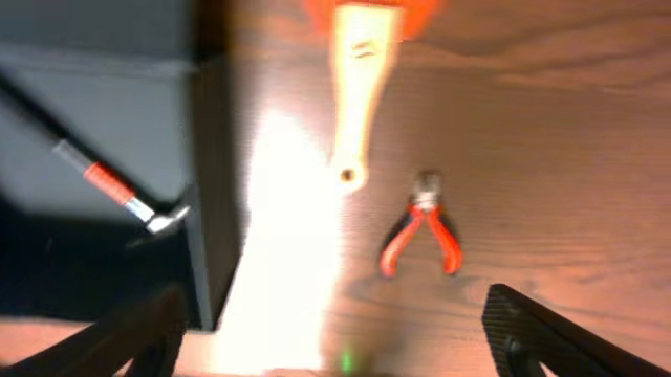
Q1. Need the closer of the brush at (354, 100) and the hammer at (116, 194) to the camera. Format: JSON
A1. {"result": "brush"}

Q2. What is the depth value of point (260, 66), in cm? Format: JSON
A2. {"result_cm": 22.7}

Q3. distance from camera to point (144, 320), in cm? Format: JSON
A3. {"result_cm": 7.5}

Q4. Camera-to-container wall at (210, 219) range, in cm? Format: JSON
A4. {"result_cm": 21.5}

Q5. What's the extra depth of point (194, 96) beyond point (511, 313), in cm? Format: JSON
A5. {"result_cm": 8.3}

